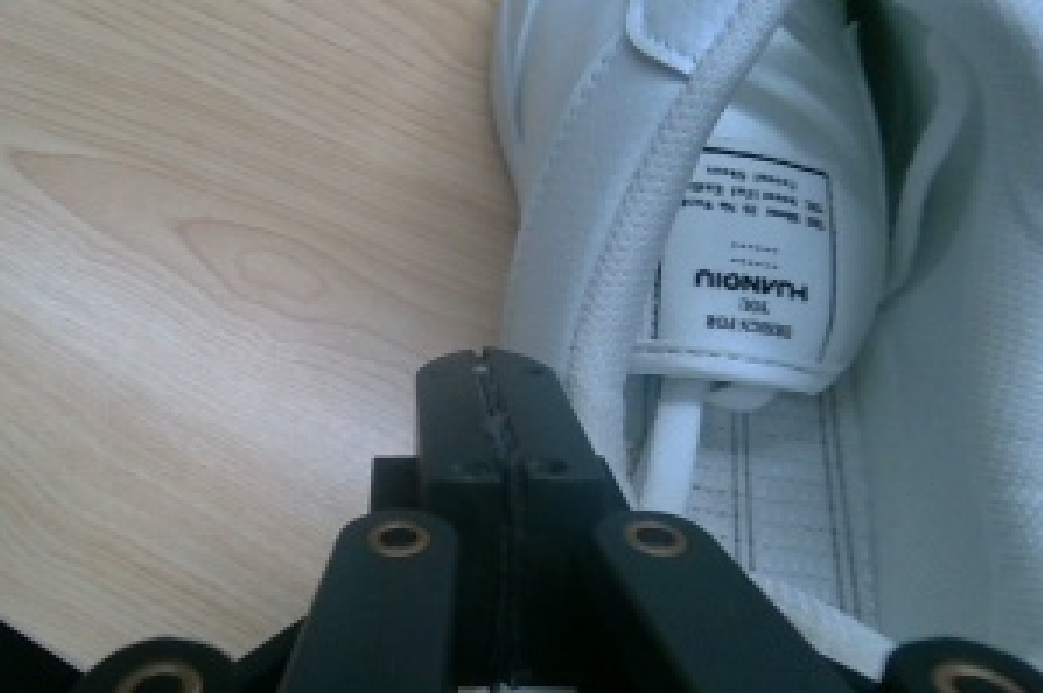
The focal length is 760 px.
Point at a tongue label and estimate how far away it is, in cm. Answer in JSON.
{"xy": [743, 285], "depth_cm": 14.7}
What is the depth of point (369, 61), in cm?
24.1
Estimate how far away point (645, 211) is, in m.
0.103
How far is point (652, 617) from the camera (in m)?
0.061
